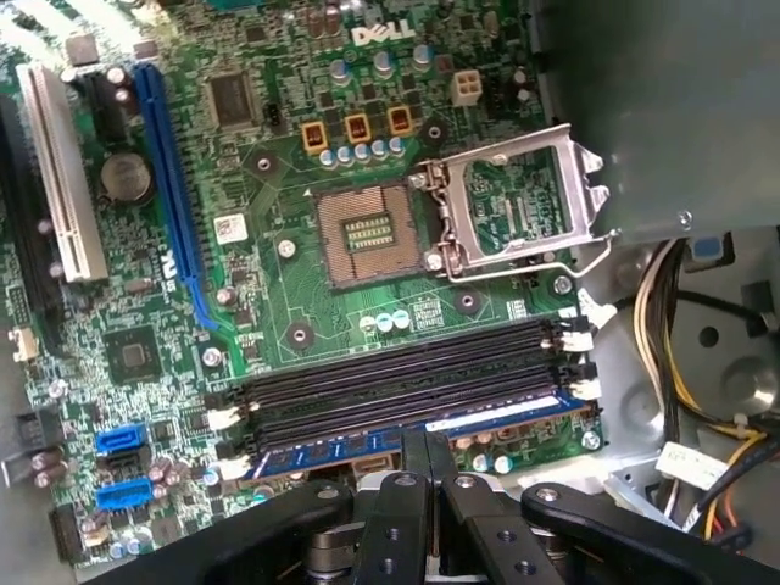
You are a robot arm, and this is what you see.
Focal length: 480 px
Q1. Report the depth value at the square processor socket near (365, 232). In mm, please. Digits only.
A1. 210

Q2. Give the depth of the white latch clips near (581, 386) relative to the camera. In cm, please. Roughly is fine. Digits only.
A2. 20

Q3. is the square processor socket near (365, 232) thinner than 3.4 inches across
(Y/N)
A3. Y

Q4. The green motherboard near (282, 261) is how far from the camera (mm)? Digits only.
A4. 210

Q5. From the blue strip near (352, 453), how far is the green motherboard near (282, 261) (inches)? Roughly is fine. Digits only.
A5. 3

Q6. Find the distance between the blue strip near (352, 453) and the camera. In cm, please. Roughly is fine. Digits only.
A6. 19

